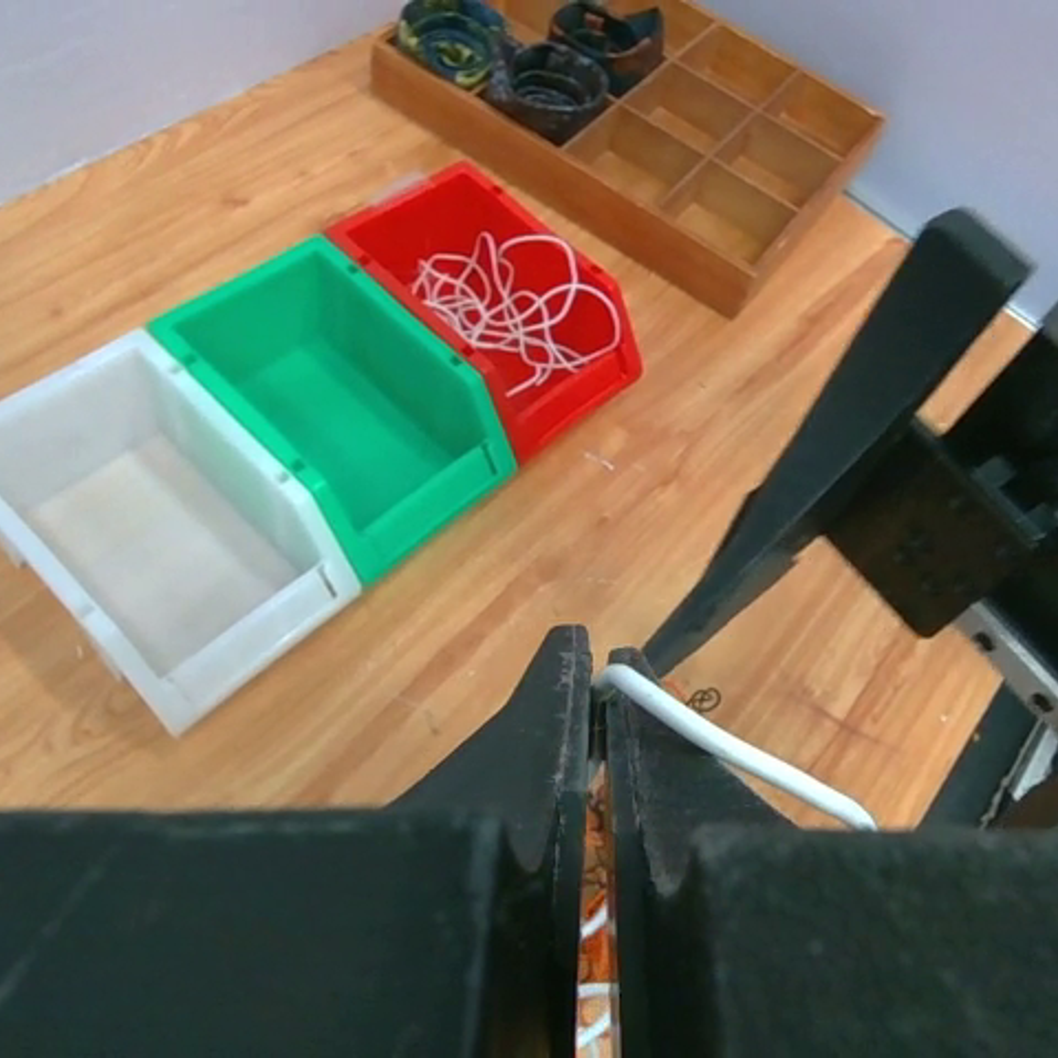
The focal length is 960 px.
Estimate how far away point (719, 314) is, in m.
0.720
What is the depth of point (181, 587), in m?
0.525
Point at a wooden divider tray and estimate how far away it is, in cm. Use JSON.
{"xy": [706, 170], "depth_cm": 74.3}
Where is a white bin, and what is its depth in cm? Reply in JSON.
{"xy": [128, 490], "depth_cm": 54.7}
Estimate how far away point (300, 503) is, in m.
0.484
